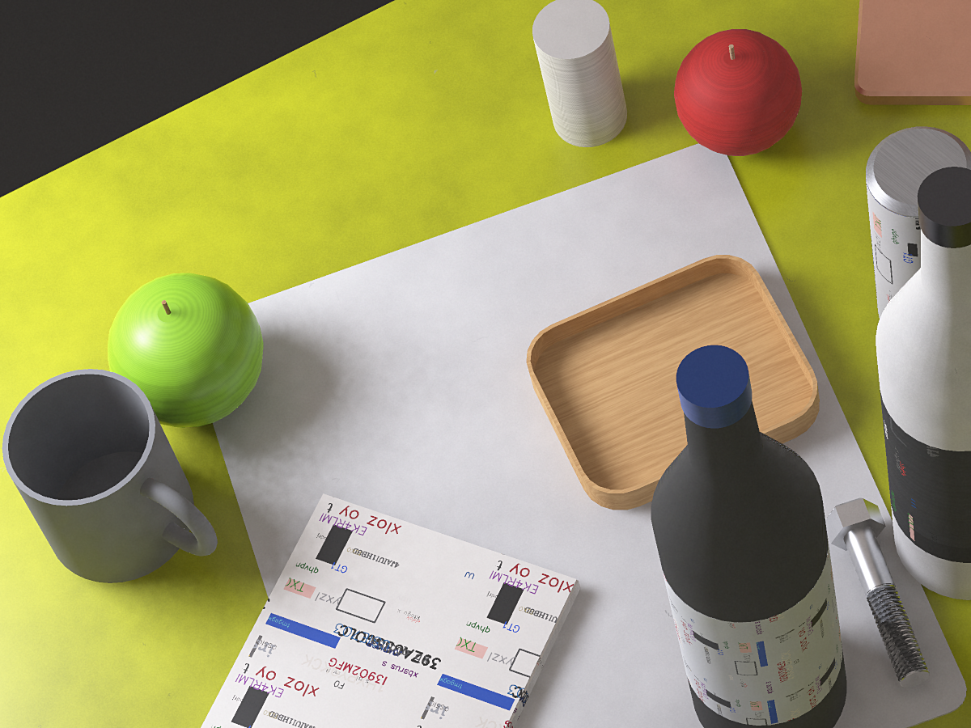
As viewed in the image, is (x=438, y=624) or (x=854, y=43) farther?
(x=854, y=43)

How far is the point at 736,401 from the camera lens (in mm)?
1301

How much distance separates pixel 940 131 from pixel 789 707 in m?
0.293

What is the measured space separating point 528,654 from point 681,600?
17.3 centimetres

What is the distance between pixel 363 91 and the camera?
1789mm

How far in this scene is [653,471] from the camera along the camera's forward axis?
5.347 feet

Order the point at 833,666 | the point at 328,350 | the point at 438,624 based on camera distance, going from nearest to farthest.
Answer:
the point at 833,666 → the point at 438,624 → the point at 328,350

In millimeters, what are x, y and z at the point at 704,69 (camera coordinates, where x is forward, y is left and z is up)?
(1685, -116, 156)

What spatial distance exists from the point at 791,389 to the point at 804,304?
0.055 m

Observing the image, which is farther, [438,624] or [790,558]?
[438,624]

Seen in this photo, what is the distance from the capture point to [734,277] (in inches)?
66.25

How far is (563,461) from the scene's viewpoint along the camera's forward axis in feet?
5.396

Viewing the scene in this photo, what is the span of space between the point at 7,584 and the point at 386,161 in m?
0.316

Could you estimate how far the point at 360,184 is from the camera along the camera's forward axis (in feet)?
5.764

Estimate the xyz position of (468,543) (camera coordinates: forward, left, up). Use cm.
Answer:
(161.8, 0.8, -9.2)

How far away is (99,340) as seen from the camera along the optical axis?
5.675ft

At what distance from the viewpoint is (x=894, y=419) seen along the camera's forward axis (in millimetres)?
1453
